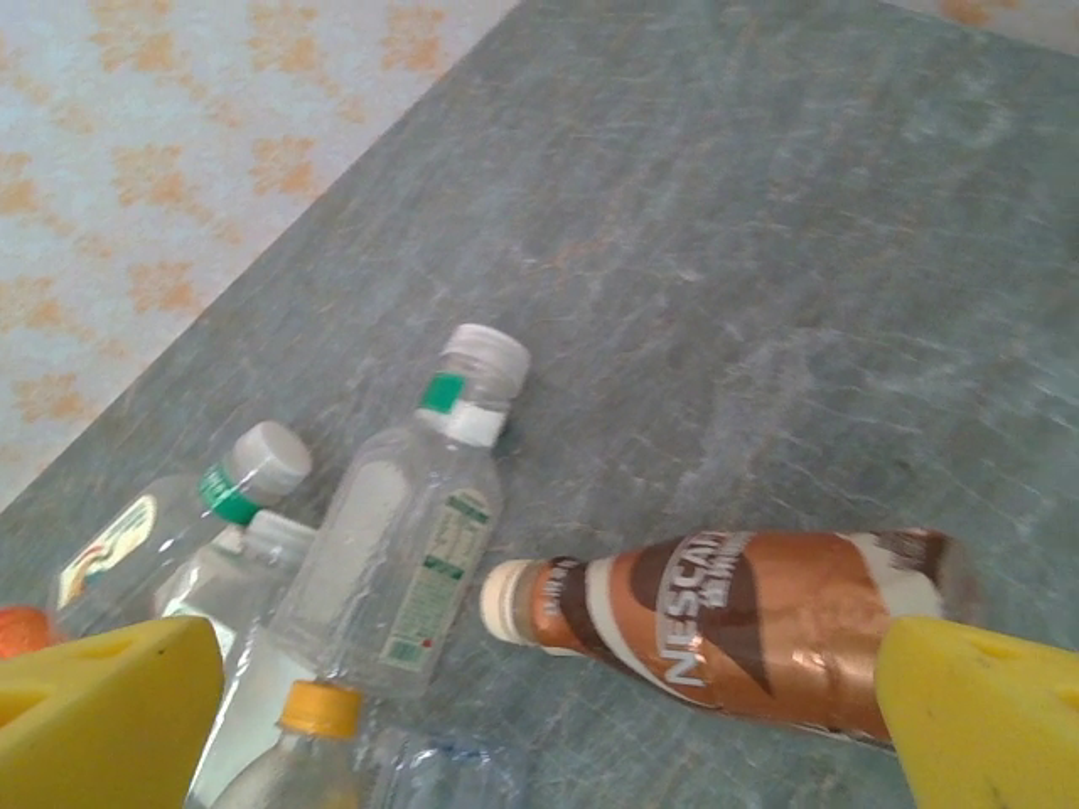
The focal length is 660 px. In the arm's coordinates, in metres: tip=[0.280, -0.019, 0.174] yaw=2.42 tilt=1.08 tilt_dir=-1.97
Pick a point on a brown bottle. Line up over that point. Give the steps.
Brown bottle: pixel (742, 632)
Where the gripper would land: (765, 712)
Error right in the image ≈ 0.001 m
Error up in the image ≈ 0.019 m
Image right, in the arm's axes = (cos(yaw), sin(yaw)) = (cos(2.42), sin(2.42)) = (-0.751, 0.661)
Image up, in the arm's axes = (-sin(yaw), cos(yaw)) = (-0.661, -0.751)
Move = error right × image right + error up × image up = 0.001 × (-0.751, 0.661) + 0.019 × (-0.661, -0.751) = (-0.013, -0.014) m
Target = tip + move = (0.280, -0.019) + (-0.013, -0.014) = (0.267, -0.033) m
Distance to move = √((-0.013)² + (-0.014)²) = 0.019 m
Lined up already (within 0.02 m)? 0.019 < 0.02, so yes
